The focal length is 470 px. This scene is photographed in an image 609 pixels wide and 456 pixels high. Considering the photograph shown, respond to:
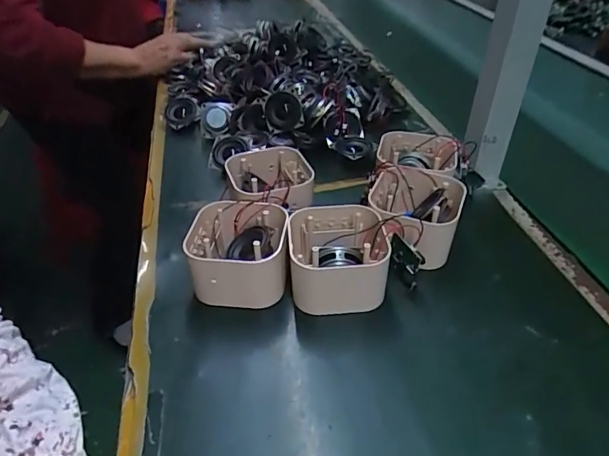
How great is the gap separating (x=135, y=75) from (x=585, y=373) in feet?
2.800

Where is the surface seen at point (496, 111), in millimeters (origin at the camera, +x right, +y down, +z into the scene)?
(221, -134, 541)

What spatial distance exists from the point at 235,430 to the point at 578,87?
0.745 metres

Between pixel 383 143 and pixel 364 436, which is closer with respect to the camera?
pixel 364 436

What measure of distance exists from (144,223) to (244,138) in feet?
0.610

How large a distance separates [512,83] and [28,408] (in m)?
0.540

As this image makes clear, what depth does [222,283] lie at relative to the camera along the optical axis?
417mm

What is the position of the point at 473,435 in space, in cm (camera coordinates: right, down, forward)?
(12.0, 14.8, 33.5)

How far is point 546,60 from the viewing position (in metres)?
0.716

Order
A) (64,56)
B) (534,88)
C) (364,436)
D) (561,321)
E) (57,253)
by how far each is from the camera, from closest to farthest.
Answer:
1. (364,436)
2. (561,321)
3. (534,88)
4. (64,56)
5. (57,253)

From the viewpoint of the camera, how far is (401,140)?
1.852 feet

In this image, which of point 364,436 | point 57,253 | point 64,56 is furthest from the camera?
point 57,253

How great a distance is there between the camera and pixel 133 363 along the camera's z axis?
0.392 metres

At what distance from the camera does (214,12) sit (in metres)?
1.332

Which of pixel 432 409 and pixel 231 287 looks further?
pixel 231 287

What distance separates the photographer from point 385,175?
495 mm

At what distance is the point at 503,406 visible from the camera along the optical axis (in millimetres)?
350

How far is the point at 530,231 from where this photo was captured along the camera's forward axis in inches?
20.36

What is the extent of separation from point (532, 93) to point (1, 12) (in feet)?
2.581

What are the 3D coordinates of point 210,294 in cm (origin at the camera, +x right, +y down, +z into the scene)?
(-8.6, 6.1, 43.0)

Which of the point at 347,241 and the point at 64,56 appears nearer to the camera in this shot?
the point at 347,241

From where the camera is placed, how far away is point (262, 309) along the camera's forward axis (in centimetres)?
43.3

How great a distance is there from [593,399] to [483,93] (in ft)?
1.086
